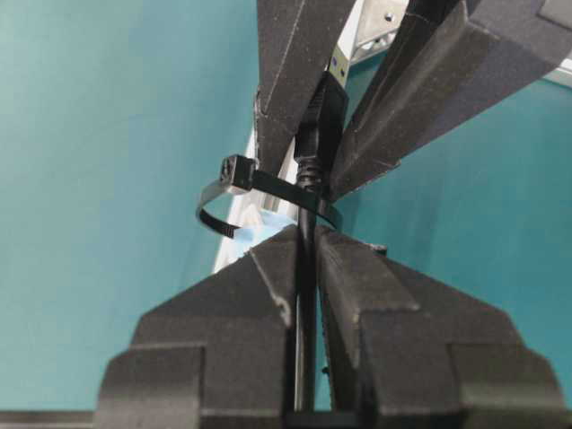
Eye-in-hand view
Between pixel x=124, y=300 and pixel x=110, y=15, what's closest to the camera?
A. pixel x=124, y=300
B. pixel x=110, y=15
A
Please determine how far apart pixel x=110, y=15 and pixel x=124, y=300 are.
A. 950 millimetres
B. 122 millimetres
C. 479 millimetres
D. 242 millimetres
B
How far from the camera would you say pixel x=47, y=152 is?
A. 105 millimetres
B. 48 millimetres
C. 497 millimetres
D. 228 millimetres
D
